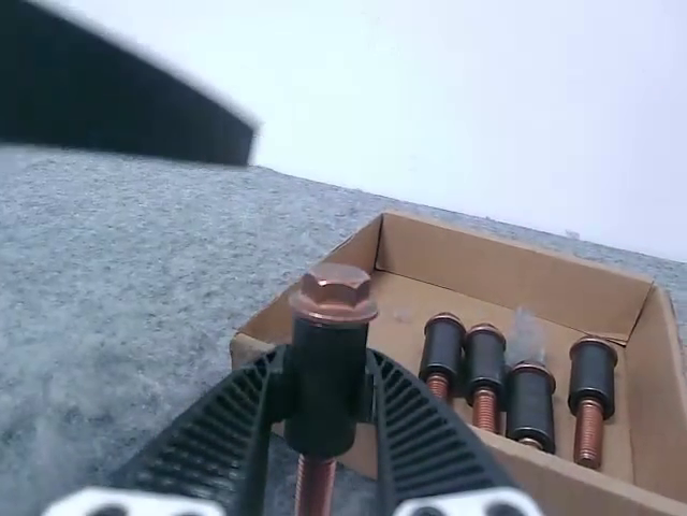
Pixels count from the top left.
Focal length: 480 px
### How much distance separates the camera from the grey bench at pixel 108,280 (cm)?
Approximately 28.3 centimeters.

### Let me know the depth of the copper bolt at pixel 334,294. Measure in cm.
Approximately 10.3 centimeters.

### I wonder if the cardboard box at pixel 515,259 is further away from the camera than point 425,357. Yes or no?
Yes.

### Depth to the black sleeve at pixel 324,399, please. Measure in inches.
Approximately 4.3 inches.

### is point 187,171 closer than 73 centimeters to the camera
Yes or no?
Yes.

